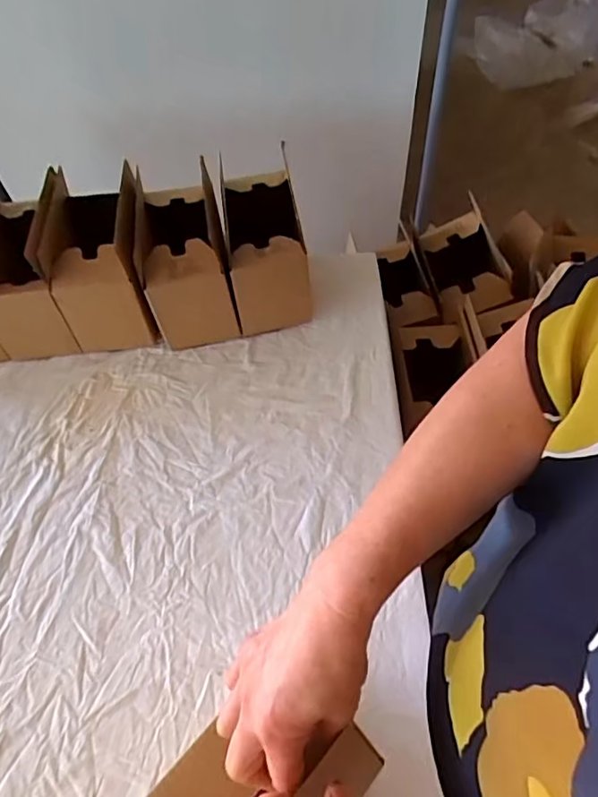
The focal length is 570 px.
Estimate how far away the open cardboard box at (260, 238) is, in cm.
86.0
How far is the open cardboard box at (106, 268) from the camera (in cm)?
82.8
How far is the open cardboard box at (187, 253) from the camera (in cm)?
83.7
